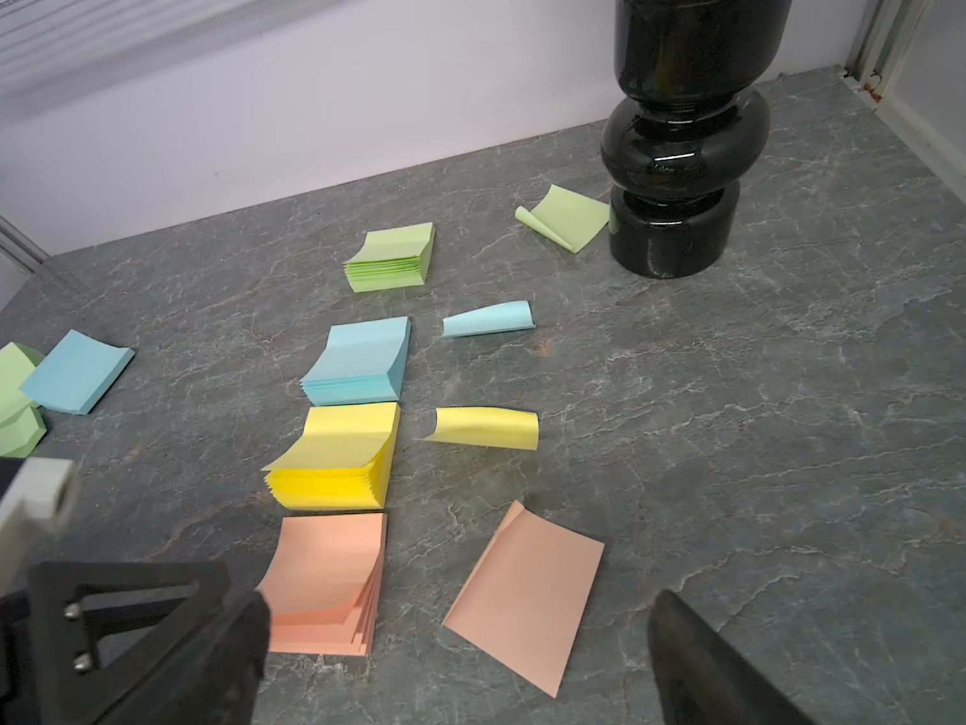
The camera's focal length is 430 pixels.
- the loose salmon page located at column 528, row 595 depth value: 24.4 centimetres
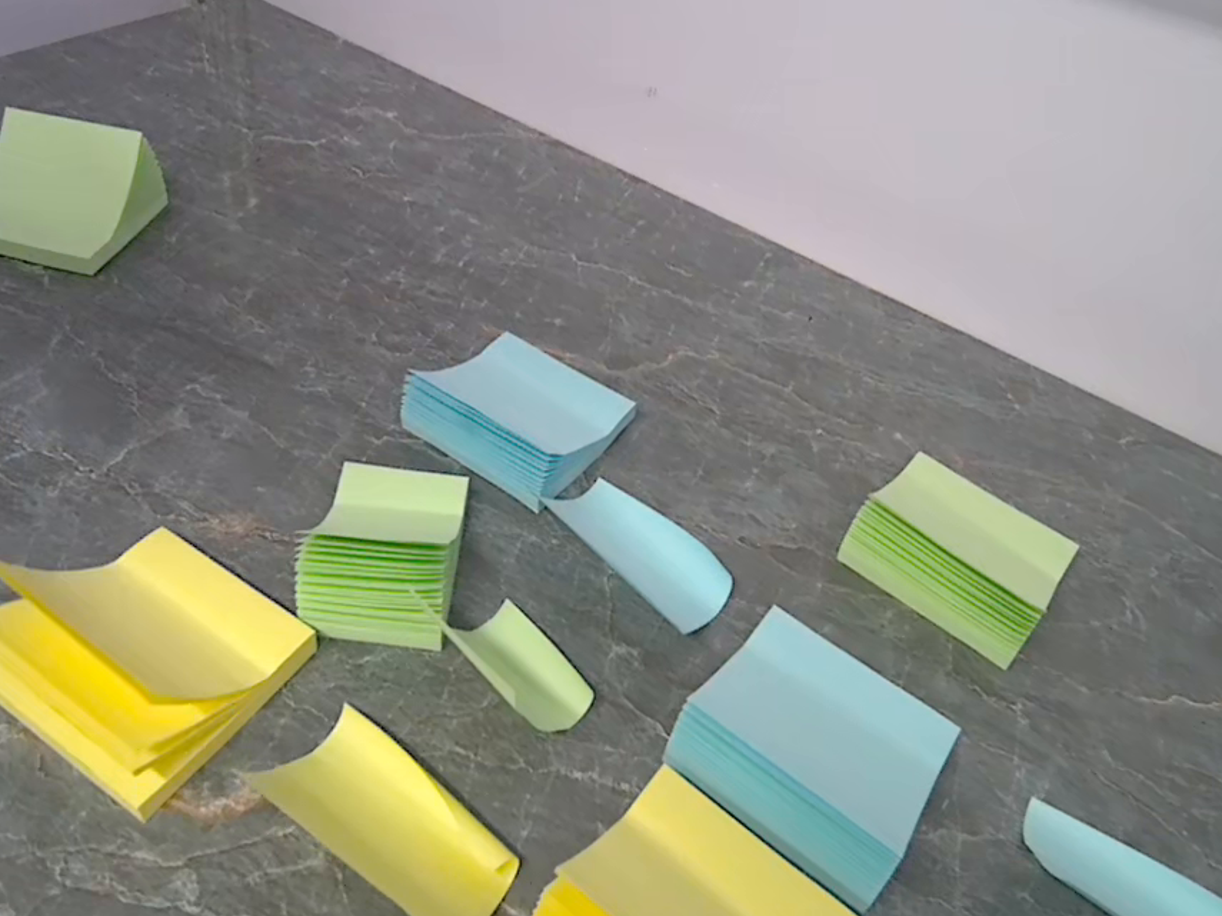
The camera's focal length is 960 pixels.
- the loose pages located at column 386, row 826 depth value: 30.0 centimetres
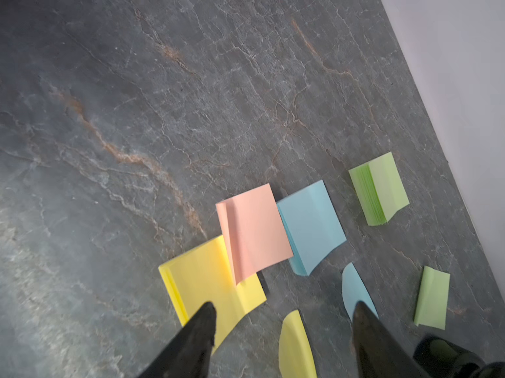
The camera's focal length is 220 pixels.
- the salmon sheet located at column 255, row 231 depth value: 22.7 centimetres
